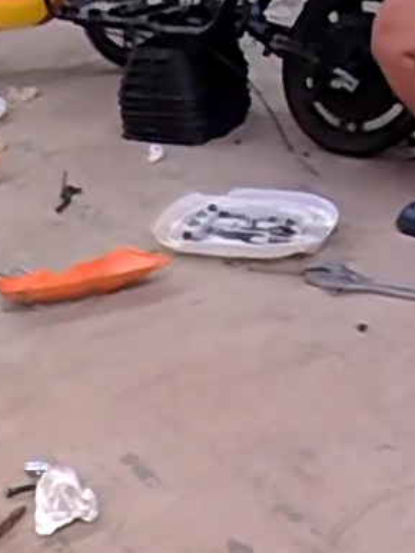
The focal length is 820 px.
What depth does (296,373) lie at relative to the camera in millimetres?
1360

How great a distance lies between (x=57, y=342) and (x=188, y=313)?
9.39 inches

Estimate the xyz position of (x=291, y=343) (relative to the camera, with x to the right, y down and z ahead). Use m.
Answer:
(0.139, 0.116, 1.427)

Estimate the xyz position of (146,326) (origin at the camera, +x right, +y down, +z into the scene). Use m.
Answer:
(-0.107, 0.088, 1.453)

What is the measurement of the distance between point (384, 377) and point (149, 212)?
81.8 centimetres

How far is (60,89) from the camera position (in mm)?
2811

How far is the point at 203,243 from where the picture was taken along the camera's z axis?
1.70m

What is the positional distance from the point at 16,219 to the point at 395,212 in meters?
0.84

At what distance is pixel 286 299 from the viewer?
1533 mm

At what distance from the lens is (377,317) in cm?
148.1

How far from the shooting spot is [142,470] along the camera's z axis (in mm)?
1137

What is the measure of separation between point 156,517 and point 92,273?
62.6 centimetres

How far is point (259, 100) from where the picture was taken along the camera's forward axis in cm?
223.1

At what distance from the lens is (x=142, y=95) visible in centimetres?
225.5

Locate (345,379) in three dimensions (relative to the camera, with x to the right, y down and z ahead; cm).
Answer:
(21.7, 16.6, 134.4)

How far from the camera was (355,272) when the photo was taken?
1.58 metres
